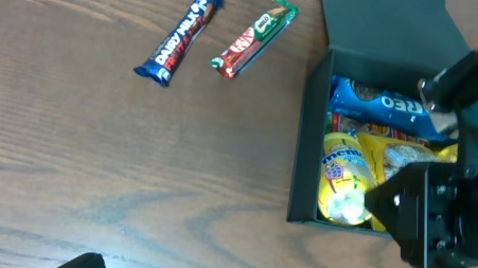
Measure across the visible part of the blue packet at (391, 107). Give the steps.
Real size ≈ 3.9 cm
Endpoints: (386, 124), (396, 93)
Apparent size = √((396 − 386)² + (124 − 93)²) = 33 px
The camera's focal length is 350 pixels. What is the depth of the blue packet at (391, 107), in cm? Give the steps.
Depth = focal length × real size / apparent size = 350 × 3.9 / 33 = 41.4 cm
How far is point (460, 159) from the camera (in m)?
0.210
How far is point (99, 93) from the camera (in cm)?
37.9
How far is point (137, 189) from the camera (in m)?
0.366
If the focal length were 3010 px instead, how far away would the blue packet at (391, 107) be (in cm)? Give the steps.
Depth = focal length × real size / apparent size = 3010 × 3.9 / 33 = 355.7 cm
